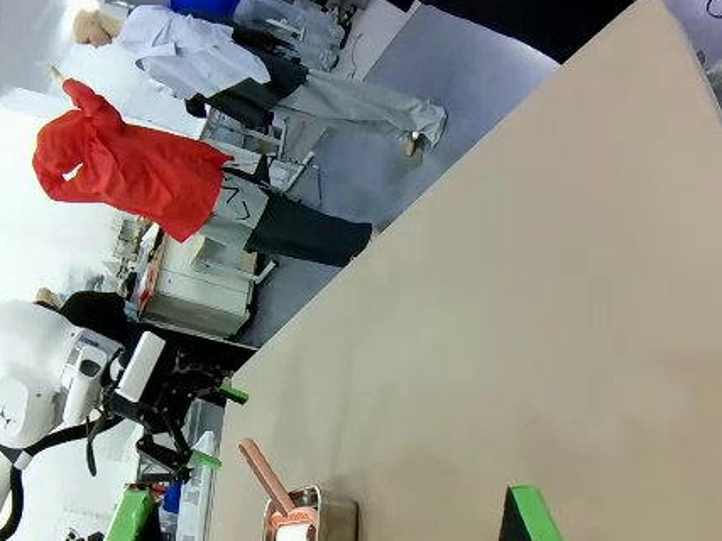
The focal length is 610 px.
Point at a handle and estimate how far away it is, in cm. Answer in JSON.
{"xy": [278, 494], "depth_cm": 74.1}
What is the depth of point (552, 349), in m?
0.481
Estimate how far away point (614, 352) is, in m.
0.417
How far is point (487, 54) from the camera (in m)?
2.360
